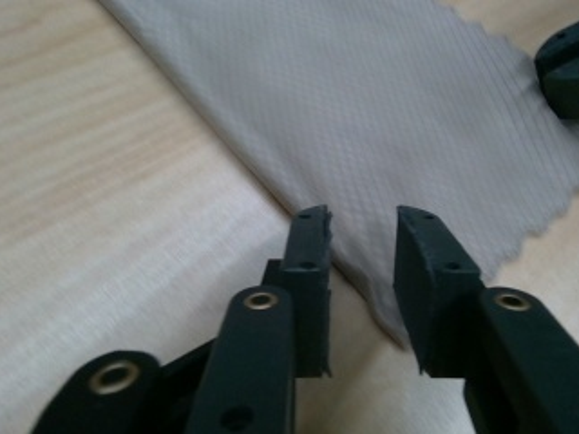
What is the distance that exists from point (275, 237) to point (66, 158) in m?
0.07

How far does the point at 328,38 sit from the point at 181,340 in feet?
0.42

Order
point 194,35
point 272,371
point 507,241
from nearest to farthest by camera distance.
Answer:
1. point 272,371
2. point 507,241
3. point 194,35

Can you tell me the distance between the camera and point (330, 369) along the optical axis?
0.328ft

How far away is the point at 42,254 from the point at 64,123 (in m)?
0.04

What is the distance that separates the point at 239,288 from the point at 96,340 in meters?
0.04

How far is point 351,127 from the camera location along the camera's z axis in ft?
0.46

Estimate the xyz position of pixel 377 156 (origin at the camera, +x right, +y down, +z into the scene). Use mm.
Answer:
(30, -21, 133)

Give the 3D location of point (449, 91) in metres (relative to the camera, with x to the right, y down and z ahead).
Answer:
(0.064, -0.050, 0.151)

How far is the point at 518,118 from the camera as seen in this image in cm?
14.6

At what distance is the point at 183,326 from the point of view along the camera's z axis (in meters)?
0.10

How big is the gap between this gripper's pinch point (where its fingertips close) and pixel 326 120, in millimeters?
51

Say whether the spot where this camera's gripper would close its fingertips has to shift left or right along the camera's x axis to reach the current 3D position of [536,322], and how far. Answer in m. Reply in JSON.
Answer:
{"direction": "right", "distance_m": 0.019}

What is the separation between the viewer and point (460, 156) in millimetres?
136

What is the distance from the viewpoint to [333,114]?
0.14 meters

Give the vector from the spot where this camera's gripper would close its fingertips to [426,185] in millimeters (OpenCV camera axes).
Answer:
(26, -18, 17)

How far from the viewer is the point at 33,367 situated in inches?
3.87

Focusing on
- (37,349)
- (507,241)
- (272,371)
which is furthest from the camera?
(507,241)

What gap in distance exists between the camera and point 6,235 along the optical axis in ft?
0.37

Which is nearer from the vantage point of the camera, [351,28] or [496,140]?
[496,140]

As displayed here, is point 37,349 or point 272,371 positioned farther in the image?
point 37,349

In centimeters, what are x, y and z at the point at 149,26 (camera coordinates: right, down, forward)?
(-5.3, -7.3, 15.5)

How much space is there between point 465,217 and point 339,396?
0.07 m

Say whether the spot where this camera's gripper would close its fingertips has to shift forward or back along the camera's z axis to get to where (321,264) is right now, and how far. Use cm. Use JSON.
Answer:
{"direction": "back", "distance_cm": 3.8}

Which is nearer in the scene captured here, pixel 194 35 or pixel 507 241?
pixel 507 241

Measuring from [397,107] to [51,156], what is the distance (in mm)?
117

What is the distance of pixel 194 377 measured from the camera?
0.219 ft
